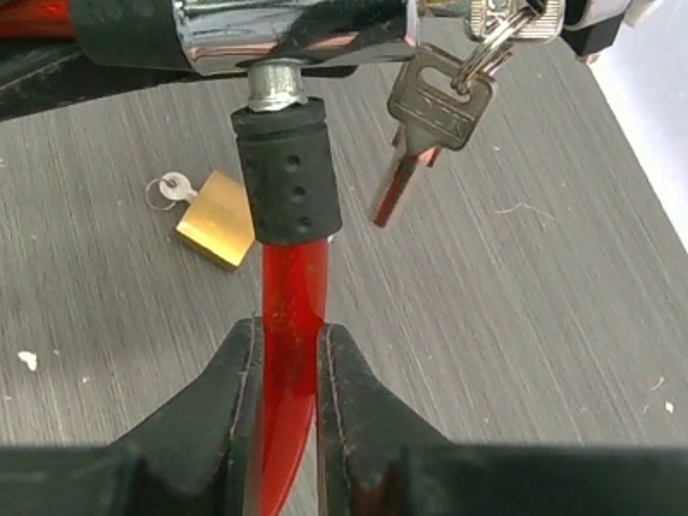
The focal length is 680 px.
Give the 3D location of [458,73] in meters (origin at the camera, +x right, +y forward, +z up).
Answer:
(0.021, 0.127, 0.035)

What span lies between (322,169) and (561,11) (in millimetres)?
50

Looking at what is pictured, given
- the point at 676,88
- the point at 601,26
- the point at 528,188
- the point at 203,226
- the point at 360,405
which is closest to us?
the point at 360,405

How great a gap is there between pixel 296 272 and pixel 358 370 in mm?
25

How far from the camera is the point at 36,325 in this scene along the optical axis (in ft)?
1.025

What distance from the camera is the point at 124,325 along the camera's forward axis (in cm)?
33.2

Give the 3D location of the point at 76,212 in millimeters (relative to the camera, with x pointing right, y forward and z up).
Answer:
(-140, 344, 24)

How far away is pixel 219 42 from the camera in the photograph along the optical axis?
113 millimetres

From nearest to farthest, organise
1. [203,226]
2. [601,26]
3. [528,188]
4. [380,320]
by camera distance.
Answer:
[601,26] < [203,226] < [380,320] < [528,188]

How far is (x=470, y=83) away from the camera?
5.01 inches

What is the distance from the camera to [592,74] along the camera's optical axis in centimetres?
62.3

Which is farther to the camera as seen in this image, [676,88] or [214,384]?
[676,88]

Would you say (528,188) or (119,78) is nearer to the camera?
(119,78)

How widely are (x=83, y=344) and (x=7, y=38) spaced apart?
0.222 metres

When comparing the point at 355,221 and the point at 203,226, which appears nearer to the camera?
the point at 203,226

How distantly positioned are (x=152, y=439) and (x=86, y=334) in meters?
0.262

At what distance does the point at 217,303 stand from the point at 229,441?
0.284 meters

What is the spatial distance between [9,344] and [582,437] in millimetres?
344

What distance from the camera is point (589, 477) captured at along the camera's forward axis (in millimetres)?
34

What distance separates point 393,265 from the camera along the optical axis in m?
0.426

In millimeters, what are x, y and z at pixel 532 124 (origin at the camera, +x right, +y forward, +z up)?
(150, 551, 107)

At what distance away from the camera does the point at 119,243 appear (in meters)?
0.348

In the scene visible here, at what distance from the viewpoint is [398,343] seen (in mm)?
404
